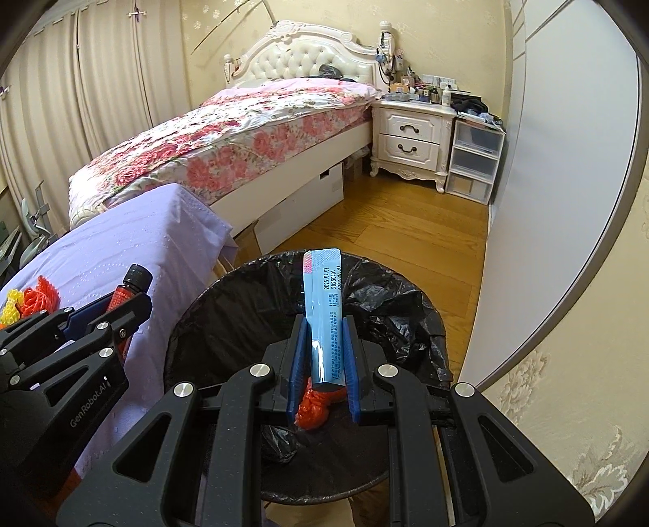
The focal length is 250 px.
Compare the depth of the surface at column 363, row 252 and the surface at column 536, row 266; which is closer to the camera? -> surface at column 536, row 266
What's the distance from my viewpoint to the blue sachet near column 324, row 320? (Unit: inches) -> 4.6
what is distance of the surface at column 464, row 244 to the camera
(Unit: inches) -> 44.2
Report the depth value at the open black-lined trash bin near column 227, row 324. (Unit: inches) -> 10.8
